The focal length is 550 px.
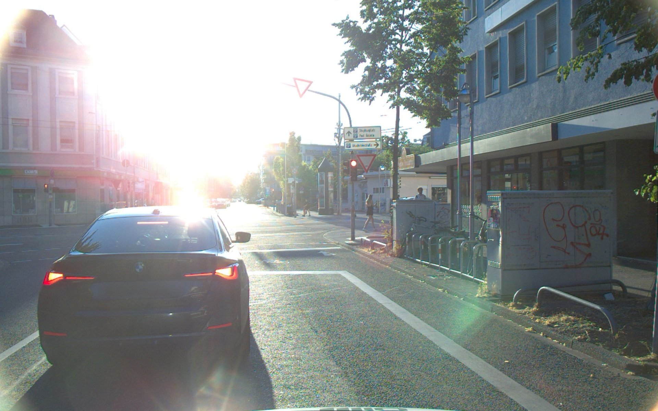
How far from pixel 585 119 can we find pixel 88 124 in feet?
121

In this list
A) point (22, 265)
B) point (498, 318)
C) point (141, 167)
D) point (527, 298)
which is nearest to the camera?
point (498, 318)

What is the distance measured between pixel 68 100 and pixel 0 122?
179 inches

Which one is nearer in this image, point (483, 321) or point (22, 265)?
point (483, 321)

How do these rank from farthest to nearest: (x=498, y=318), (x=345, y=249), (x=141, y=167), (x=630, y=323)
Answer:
(x=141, y=167), (x=345, y=249), (x=498, y=318), (x=630, y=323)

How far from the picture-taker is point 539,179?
16942mm

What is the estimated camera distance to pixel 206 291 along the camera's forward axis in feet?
15.1

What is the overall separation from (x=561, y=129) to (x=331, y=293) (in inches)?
285

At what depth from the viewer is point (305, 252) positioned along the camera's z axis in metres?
17.2

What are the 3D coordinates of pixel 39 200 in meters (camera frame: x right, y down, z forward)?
(-20.59, -0.11, 38.66)

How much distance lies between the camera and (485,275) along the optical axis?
11.0 metres

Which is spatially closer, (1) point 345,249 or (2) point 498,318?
(2) point 498,318

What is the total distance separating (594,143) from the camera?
566 inches

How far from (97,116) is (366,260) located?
33.5m

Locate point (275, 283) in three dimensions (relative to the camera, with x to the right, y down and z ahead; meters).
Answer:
(-1.13, 1.48, 10.65)

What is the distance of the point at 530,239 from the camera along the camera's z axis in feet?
29.2

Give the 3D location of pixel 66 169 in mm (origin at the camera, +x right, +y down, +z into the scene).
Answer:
(-19152, -2263, 39531)

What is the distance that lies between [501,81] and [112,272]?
56.6 feet

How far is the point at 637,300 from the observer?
823 centimetres

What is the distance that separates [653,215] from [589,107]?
3.04m

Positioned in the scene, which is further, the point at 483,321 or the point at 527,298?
the point at 527,298

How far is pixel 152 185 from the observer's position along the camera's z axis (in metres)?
66.5

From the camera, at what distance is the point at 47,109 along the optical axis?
38915 mm
